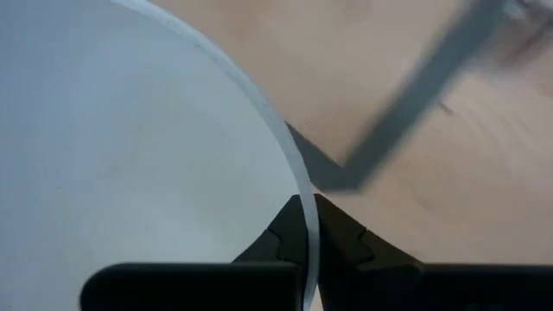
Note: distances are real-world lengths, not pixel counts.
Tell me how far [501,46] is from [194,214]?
7.73 inches

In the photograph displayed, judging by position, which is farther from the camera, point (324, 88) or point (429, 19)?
point (324, 88)

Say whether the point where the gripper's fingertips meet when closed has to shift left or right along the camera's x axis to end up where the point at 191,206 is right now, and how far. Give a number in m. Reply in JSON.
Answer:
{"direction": "left", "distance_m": 0.048}

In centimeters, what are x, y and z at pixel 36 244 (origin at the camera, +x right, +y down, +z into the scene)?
(-11.0, 4.0, 12.7)

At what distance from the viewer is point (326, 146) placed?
0.225 m

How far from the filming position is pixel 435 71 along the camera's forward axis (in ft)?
0.600

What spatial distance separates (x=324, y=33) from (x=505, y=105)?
0.131 meters

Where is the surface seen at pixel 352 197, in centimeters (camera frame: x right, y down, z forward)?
(5.8, 3.1, 21.7)

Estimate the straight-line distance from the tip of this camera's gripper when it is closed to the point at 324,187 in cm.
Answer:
12.3

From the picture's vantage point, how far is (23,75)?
11.0cm

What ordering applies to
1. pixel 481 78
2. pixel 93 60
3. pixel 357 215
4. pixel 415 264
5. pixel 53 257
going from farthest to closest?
pixel 357 215 → pixel 481 78 → pixel 53 257 → pixel 93 60 → pixel 415 264

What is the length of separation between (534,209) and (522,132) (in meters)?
0.045

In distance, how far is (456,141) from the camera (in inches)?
7.07

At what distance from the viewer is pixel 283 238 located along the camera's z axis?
69 mm

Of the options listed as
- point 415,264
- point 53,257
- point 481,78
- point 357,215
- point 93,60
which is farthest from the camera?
point 357,215

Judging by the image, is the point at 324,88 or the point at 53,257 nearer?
the point at 53,257

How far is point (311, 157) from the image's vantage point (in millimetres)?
233

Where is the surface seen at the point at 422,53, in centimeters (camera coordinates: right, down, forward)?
(9.6, -6.9, 18.6)

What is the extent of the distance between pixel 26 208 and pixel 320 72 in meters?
0.199

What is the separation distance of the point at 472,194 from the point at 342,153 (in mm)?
89

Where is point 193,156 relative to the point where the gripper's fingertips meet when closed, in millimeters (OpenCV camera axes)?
(-45, -19, 6)

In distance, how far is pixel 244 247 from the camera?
11.9cm

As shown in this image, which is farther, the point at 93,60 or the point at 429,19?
the point at 429,19

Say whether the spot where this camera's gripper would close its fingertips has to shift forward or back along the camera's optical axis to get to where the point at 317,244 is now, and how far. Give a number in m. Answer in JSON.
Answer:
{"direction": "back", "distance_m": 0.029}

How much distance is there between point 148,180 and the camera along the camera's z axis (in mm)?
124

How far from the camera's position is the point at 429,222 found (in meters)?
0.191

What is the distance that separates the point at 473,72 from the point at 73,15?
20.8cm
